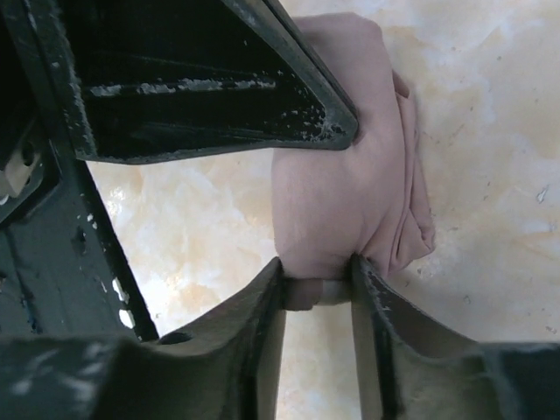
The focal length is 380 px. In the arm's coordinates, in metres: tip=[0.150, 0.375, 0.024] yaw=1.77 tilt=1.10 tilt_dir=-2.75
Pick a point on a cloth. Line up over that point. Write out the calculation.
Cloth: at (352, 207)
Going straight down, the gripper lands at: (320, 264)
Gap right in the image: about 0.019 m
Gap up in the image: about 0.018 m
Image right, in the arm's axes = (cos(yaw), sin(yaw)) = (cos(1.77), sin(1.77)) = (-0.198, 0.980)
Image up, in the arm's axes = (-sin(yaw), cos(yaw)) = (-0.980, -0.198)
Move = gap right * image right + gap up * image up = 0.019 * (-0.198, 0.980) + 0.018 * (-0.980, -0.198) = (-0.021, 0.015) m
Target = tip + move = (0.150, 0.375) + (-0.021, 0.015) = (0.129, 0.390) m
Length of the move = sqrt((-0.021)^2 + 0.015^2) = 0.026 m
Lined up to begin with (within 0.02 m)? 0.026 >= 0.02, so no
